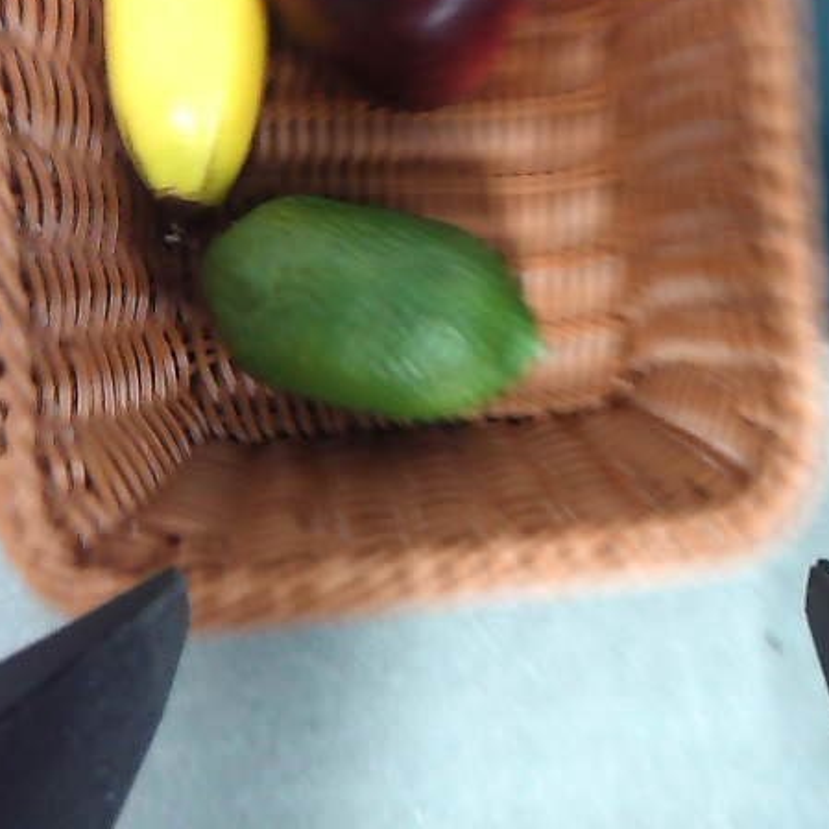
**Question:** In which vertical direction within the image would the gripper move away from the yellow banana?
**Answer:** down

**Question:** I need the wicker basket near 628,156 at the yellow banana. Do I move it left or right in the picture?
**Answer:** left

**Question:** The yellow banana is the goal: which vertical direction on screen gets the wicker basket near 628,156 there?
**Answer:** up

